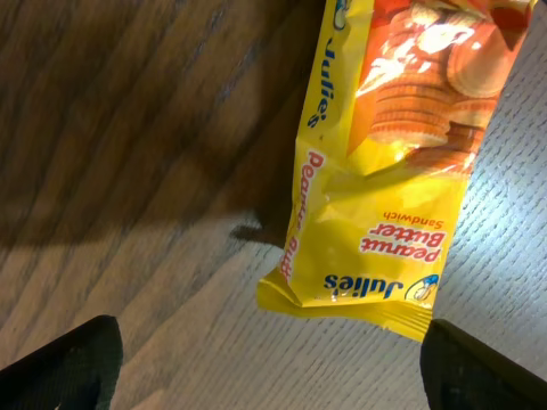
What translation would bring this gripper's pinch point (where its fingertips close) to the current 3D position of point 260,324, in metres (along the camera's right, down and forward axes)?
(-0.003, 0.012, 0.047)

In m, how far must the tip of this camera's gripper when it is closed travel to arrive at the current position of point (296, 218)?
0.033

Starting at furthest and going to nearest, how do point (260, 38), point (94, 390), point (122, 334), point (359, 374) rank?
1. point (359, 374)
2. point (122, 334)
3. point (260, 38)
4. point (94, 390)

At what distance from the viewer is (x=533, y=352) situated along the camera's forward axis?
6.55 inches

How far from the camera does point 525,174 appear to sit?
0.134 metres

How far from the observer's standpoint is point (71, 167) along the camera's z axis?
0.113 meters

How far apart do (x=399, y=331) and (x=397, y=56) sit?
82mm

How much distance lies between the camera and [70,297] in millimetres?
128

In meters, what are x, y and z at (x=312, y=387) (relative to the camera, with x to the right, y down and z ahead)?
(0.017, 0.078, 0.157)

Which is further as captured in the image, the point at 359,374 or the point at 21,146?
the point at 359,374

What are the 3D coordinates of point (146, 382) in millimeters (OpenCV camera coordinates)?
(-50, 70, 145)

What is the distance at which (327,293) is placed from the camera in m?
0.108

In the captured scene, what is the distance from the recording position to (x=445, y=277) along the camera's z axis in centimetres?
14.5

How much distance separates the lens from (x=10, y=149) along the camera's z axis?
0.109 meters

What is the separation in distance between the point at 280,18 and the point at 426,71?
0.147ft

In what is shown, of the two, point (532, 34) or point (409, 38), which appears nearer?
point (409, 38)

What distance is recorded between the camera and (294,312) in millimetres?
111

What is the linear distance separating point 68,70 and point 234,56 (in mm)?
47

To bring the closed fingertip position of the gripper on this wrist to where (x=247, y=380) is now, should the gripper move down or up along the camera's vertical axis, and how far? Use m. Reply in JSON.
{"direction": "down", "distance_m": 0.038}

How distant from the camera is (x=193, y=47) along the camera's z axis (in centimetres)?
10.5

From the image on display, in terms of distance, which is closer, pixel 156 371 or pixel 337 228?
pixel 337 228

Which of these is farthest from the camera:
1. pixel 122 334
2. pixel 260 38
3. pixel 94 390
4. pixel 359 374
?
pixel 359 374

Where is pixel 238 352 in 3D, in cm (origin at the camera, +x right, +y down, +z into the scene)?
(-1.4, 5.8, 14.5)

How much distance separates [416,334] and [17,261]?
13.3 centimetres

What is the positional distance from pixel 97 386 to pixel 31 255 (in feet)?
0.197

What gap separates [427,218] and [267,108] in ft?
0.185

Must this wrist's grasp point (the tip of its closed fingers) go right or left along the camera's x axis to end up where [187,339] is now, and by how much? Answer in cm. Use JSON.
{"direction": "left", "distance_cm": 3.1}
